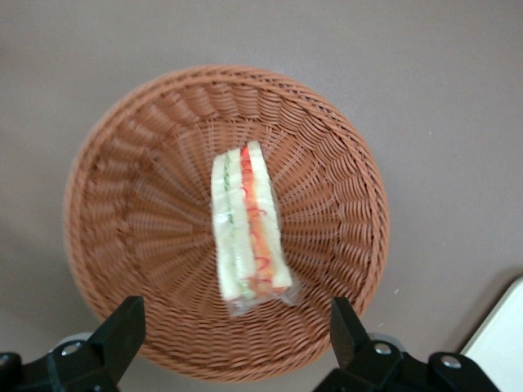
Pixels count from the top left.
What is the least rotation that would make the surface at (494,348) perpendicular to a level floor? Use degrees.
89 deg.
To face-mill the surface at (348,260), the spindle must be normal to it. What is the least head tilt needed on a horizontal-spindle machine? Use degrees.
26 deg.
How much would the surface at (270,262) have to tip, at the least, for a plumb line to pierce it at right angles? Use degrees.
50 deg.
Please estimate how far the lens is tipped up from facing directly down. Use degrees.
9 deg.
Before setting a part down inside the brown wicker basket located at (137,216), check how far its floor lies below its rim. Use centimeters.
4.6 centimeters.
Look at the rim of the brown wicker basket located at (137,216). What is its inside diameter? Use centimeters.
27.2 centimeters.
